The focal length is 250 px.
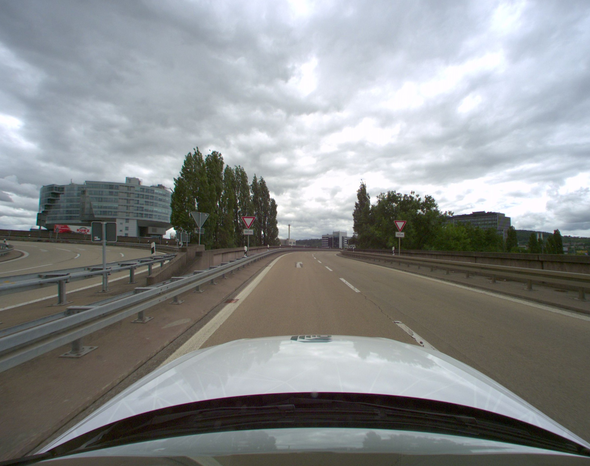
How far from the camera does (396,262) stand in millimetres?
18194

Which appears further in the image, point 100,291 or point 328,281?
point 328,281

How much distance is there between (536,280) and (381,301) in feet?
19.6

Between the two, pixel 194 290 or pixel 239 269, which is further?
pixel 239 269

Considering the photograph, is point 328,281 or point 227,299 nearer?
point 227,299

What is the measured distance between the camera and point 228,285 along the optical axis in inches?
330

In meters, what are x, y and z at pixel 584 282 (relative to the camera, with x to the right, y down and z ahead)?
(6.57, 1.11, 5.33)

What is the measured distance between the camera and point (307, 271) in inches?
512

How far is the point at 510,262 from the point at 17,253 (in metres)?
42.3

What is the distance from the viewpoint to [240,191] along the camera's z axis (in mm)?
52733

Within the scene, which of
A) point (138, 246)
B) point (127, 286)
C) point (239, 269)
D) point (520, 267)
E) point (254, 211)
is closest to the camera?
point (127, 286)

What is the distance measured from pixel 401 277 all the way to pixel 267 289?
6.10 metres

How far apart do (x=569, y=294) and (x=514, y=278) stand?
2686 mm

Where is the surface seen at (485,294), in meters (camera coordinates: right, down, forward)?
(5.36, 1.69, 6.73)

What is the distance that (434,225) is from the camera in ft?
86.3

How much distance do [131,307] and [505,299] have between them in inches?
319

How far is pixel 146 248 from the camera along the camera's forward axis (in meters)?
38.8

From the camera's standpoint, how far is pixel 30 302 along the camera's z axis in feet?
17.9

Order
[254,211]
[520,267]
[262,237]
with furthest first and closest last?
[262,237]
[254,211]
[520,267]

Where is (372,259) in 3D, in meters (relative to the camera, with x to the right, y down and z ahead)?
(7.05, 2.41, 22.27)

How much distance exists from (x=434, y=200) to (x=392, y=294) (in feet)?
81.8

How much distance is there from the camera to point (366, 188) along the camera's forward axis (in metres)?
55.7

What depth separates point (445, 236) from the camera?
24519mm
